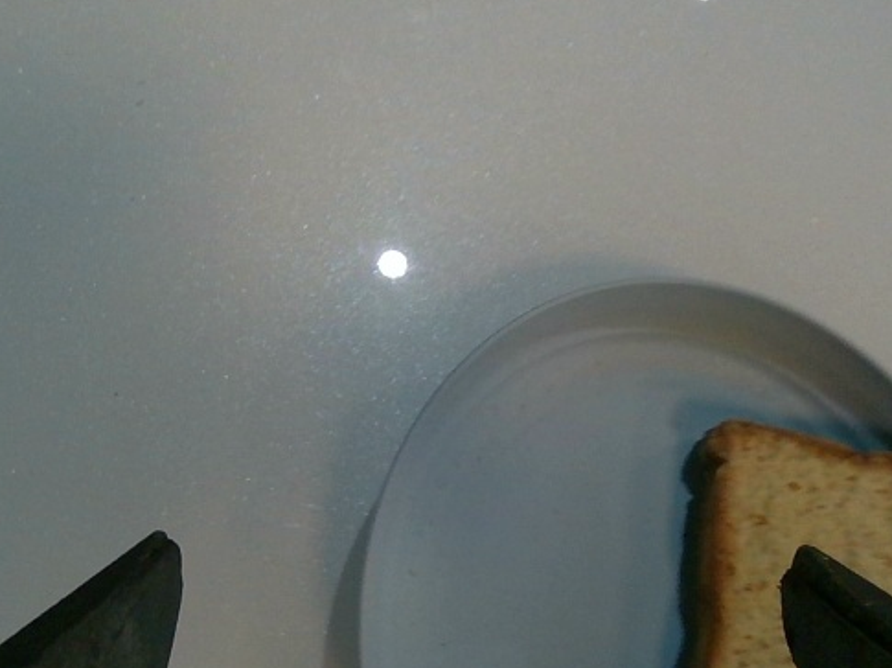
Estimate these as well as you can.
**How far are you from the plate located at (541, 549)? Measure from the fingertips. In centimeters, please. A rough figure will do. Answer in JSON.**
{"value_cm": 12}

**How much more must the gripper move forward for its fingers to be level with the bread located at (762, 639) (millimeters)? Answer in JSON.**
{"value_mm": 61}

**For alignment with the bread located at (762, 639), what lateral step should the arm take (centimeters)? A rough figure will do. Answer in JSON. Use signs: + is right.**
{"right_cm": 9}

